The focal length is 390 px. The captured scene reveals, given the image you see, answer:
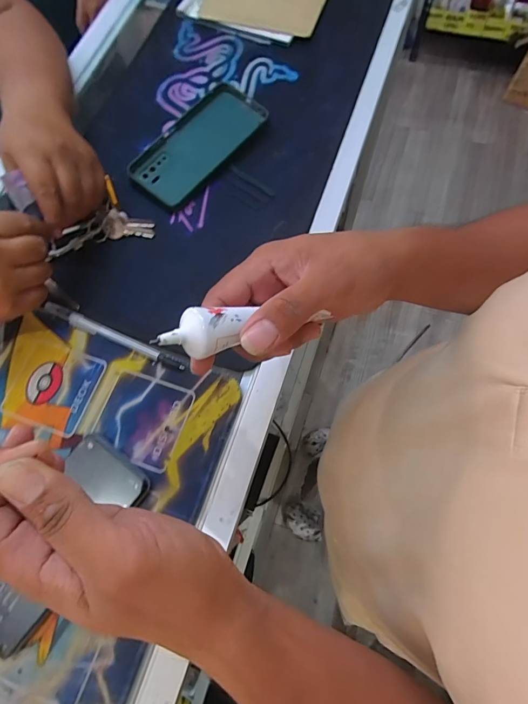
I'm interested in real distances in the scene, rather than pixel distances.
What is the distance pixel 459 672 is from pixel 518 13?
2.411m

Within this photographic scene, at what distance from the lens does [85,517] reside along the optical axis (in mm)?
163

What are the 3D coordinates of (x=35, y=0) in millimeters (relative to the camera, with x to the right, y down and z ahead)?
(-382, -589, 651)

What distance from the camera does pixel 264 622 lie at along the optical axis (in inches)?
8.32

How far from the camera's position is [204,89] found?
47.3 centimetres

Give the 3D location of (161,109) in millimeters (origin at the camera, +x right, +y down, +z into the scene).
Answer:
(-123, -291, 468)

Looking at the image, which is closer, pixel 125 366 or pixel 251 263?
pixel 251 263

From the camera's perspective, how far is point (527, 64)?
162.4 centimetres

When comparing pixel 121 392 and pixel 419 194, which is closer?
pixel 121 392

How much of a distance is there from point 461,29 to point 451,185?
0.708m

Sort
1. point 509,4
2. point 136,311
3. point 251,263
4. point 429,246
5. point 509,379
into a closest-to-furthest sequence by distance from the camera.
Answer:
point 509,379
point 251,263
point 429,246
point 136,311
point 509,4

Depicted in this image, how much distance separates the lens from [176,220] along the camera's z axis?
419 millimetres

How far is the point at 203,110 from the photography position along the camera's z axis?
457 mm

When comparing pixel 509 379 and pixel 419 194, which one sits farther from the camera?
pixel 419 194

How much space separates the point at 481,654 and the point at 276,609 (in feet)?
0.363

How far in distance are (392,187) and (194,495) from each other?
173.2 cm

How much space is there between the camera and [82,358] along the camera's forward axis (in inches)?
14.58

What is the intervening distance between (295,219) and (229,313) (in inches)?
9.83

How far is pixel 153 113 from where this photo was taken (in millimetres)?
462

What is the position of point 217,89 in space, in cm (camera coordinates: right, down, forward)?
(-5.5, -30.8, 45.7)

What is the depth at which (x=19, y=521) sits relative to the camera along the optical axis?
172mm

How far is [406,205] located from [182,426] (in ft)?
5.207

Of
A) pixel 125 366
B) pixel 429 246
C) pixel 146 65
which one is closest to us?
pixel 429 246
